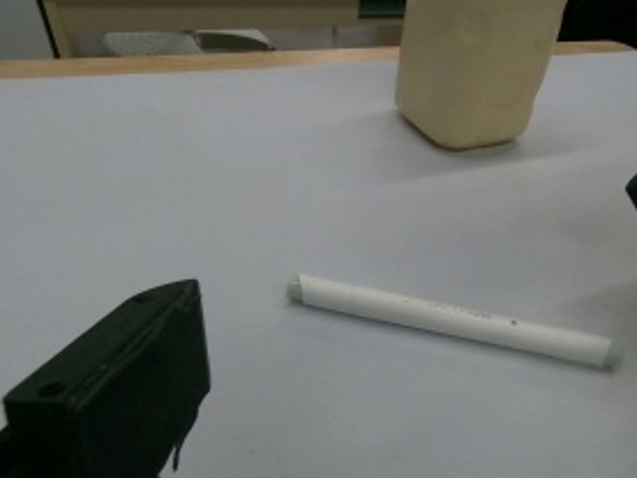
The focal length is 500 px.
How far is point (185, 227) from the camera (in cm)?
25.7
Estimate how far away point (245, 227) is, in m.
0.263
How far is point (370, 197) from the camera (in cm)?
29.7
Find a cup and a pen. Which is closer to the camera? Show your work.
Cup: at (478, 61), depth ≈ 30.1 cm
Pen: at (451, 322), depth ≈ 21.7 cm
Comparison: 21.7 < 30.1
Closer to the camera: pen
